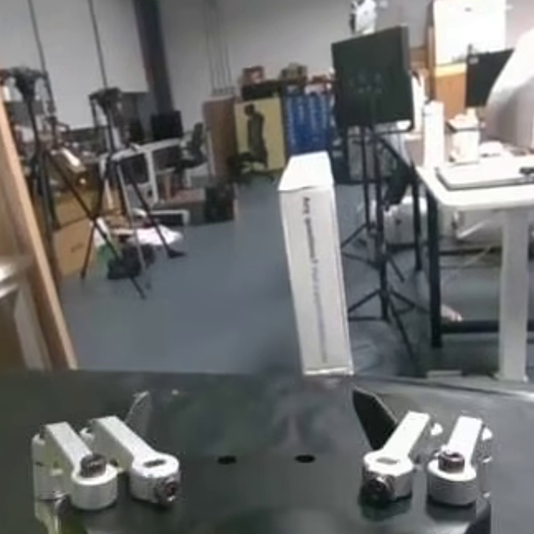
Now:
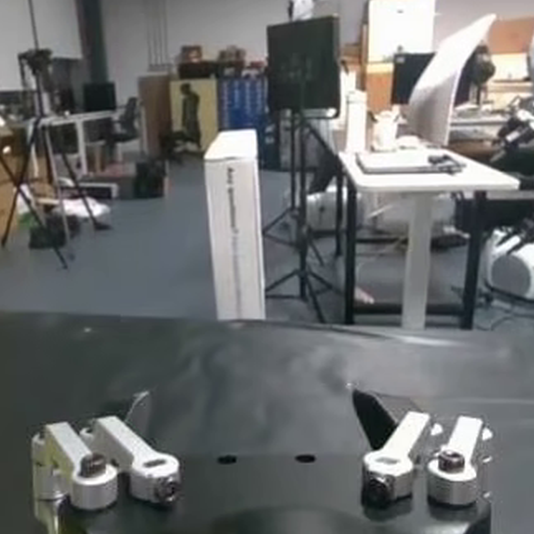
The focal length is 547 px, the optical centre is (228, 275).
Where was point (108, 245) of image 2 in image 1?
[183, 272]
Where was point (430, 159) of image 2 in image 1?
[522, 170]
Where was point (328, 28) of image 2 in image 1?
[396, 40]
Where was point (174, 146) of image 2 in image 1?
[241, 167]
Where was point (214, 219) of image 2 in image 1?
[292, 250]
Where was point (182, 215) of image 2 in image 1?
[254, 237]
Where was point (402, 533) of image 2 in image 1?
on the gripper
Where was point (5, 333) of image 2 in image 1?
[91, 396]
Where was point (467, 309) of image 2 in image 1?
out of view
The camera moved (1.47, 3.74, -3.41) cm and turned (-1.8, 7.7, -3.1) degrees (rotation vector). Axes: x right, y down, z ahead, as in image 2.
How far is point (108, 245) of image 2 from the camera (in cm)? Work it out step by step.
Same point in image 1: (183, 272)
Lens distortion: small
Without the rotation = (183, 272) rotated by (1.8, -7.7, 3.1) degrees = (108, 250)
Parallax in y = 250 − 245 = 5 px, too small to triangulate
Depth ≈ 378.6 cm
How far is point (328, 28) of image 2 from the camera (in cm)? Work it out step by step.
Same point in image 1: (396, 40)
Lens distortion: small
Without the rotation = (396, 40) rotated by (1.8, -7.7, 3.1) degrees = (333, 35)
Parallax in y = 35 − 28 = 7 px, too small to triangulate
Depth ≈ 196.9 cm
